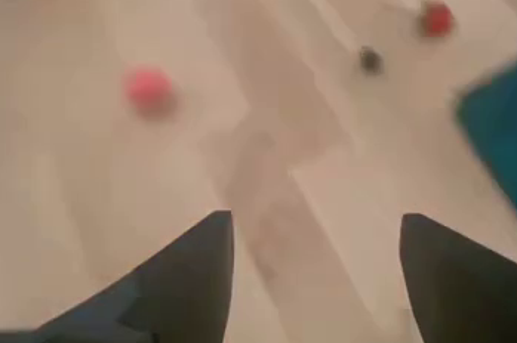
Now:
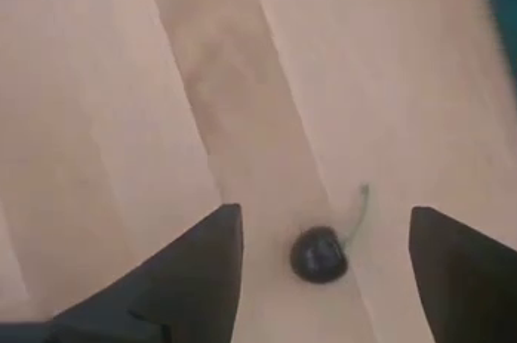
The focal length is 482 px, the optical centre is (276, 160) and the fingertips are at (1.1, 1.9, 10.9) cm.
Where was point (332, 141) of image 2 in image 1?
[369, 274]
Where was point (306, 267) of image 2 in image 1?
out of view
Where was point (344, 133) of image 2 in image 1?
[377, 267]
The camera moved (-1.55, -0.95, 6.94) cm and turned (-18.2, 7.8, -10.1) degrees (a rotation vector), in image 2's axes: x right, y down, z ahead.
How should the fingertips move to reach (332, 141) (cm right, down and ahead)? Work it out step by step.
Same point in image 1: (369, 274)
Lens distortion: small
Without the rotation = (369, 274) rotated by (18.2, -7.8, 10.1) degrees = (293, 127)
Shift in x = 293 - 332 = -39 px
Pixels from centre = 293 - 276 = 17 px
Depth = (focal length × move right - pixels from centre × move ahead) / shift = (482 × (-1.55) - 17 × 6.94) / (-39) = (-747.1 - 117.98) / (-39) = -865.08 / (-39) = 22.2 cm
Right of the camera = (x - centre x) × depth / focal length = (332 - 276) × 22.2 / 482 = 2.6 cm
Down from the camera = (y - centre y) × depth / focal length = (141 - 160) × 22.2 / 482 = -0.9 cm
Offset = (right, down, depth) - fingertips = (2.6, -0.9, 22.2) - (1.1, 1.9, 10.9) = (1.5, -2.8, 11.3) cm
Between the fingers? no
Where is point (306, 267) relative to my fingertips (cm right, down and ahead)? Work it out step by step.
Same point in image 1: out of view, so can't triangulate
Estimated depth ≈ 20.7 cm
Right of the camera = (x - centre x) × depth / focal length = (306 - 276) × 20.7 / 482 = 1.3 cm
Down from the camera = (y - centre y) × depth / focal length = (267 - 160) × 20.7 / 482 = 4.6 cm
Offset = (right, down, depth) - fingertips = (1.3, 4.6, 20.7) - (1.1, 1.9, 10.9) = (0.2, 2.7, 9.8) cm
Between the fingers? no
